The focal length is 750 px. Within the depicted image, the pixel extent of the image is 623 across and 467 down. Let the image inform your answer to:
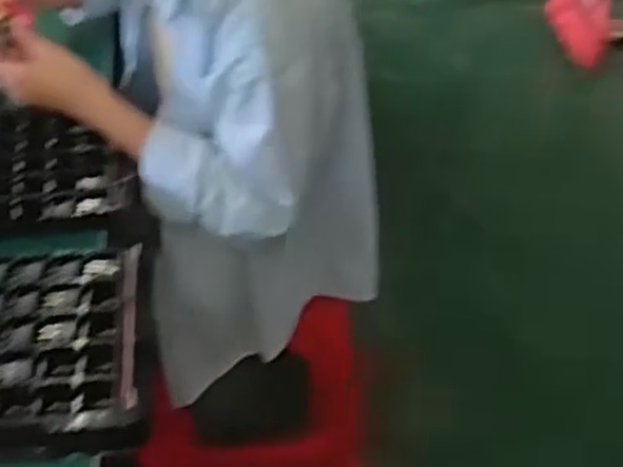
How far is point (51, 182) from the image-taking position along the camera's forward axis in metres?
0.79

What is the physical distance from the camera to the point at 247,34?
0.70 meters

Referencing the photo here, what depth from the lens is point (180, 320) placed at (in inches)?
38.47

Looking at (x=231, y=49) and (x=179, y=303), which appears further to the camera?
(x=179, y=303)

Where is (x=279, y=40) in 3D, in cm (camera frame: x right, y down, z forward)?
(-3.0, -17.4, 69.0)

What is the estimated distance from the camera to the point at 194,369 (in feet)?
3.29

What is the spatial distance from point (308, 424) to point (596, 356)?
119.1 cm

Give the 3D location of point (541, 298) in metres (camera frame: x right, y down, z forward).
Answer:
(0.681, 0.198, 2.278)

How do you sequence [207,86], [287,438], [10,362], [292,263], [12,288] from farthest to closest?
[287,438] → [292,263] → [207,86] → [12,288] → [10,362]

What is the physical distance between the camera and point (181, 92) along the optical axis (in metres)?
0.78

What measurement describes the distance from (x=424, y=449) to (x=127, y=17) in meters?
1.01

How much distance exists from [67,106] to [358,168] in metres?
0.34

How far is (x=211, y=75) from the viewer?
2.421 ft

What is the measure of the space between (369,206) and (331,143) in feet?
0.42

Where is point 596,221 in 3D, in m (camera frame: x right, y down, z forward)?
(0.861, -0.033, 2.342)

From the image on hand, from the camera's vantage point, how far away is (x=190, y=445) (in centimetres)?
112.2

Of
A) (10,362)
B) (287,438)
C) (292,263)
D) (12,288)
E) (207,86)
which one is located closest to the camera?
(10,362)

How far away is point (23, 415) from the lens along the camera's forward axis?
0.56m

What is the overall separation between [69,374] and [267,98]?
1.004 ft

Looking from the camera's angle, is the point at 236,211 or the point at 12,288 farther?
the point at 236,211

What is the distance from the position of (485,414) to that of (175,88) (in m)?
1.00

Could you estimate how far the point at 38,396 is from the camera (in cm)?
57.9

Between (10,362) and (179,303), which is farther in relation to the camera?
(179,303)
